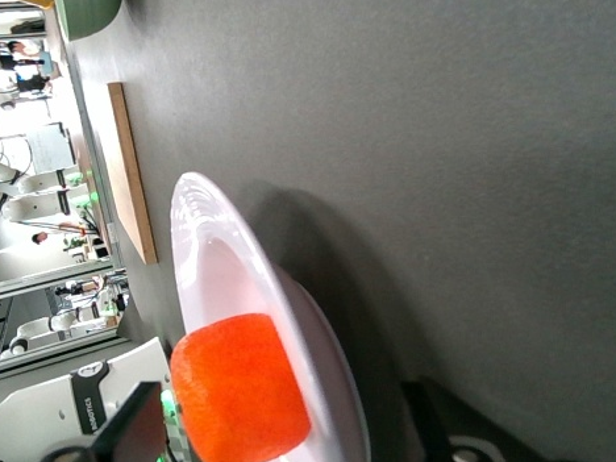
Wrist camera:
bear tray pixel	Can't see any bear tray.
the surface at [298, 213] range from camera	20.9 cm.
pixel of the orange	[238, 391]
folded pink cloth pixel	Folded pink cloth not found.
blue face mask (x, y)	Not in the image.
